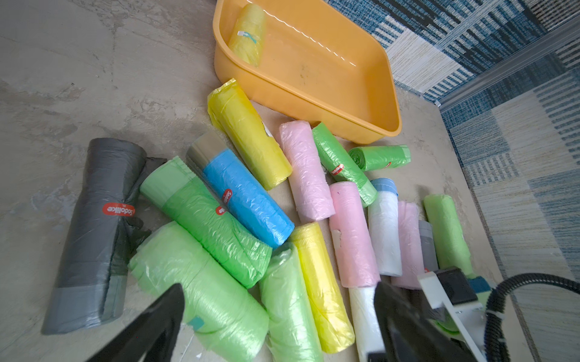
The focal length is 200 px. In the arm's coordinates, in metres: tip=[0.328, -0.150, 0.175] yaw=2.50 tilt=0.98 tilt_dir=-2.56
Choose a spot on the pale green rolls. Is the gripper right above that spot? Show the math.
Pale green rolls: at (204, 298)
Where the gripper would land: (224, 282)
Gap right in the image ~ -0.017 m
Gap up in the image ~ -0.011 m
Image right, in the arm's axes = (cos(yaw), sin(yaw)) = (cos(2.50), sin(2.50)) = (-0.801, 0.598)
Image up, in the arm's axes = (-sin(yaw), cos(yaw)) = (-0.598, -0.801)
Move = gap right * image right + gap up * image up = -0.017 * (-0.801, 0.598) + (-0.011) * (-0.598, -0.801) = (0.020, -0.001) m
New position = tip + move = (0.328, -0.150) + (0.020, -0.001) = (0.348, -0.151) m
Length of the move = sqrt(0.020**2 + (-0.001)**2) = 0.02002 m
Lined up (within 0.02 m)? 0.02002 >= 0.02, so no
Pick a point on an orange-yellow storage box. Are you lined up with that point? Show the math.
Orange-yellow storage box: at (329, 78)
Where the gripper would land: (224, 282)
Gap right in the image ~ 0.184 m
Gap up in the image ~ 0.360 m
Image right, in the arm's axes = (cos(yaw), sin(yaw)) = (cos(2.50), sin(2.50)) = (-0.801, 0.598)
Image up, in the arm's axes = (-sin(yaw), cos(yaw)) = (-0.598, -0.801)
Move = gap right * image right + gap up * image up = 0.184 * (-0.801, 0.598) + 0.360 * (-0.598, -0.801) = (-0.363, -0.178) m
New position = tip + move = (0.328, -0.150) + (-0.363, -0.178) = (-0.035, -0.328) m
Length of the move = sqrt((-0.363)**2 + (-0.178)**2) = 0.404 m
Lined up (within 0.02 m)? 0.404 >= 0.02, so no
